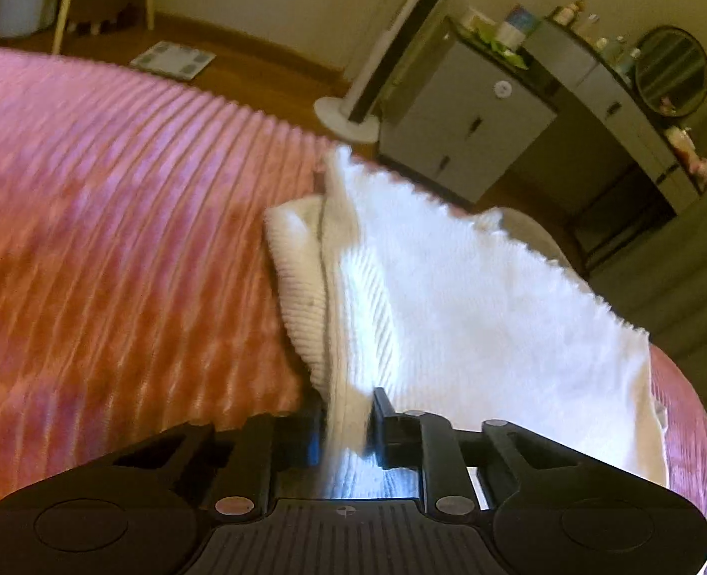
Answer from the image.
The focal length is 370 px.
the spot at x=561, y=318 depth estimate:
27.5 cm
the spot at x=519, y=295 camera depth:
25.3 cm
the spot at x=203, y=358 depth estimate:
15.2 cm
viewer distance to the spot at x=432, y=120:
108.0 cm
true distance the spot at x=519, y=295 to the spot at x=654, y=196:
161.2 cm
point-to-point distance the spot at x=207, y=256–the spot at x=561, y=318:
26.7 cm
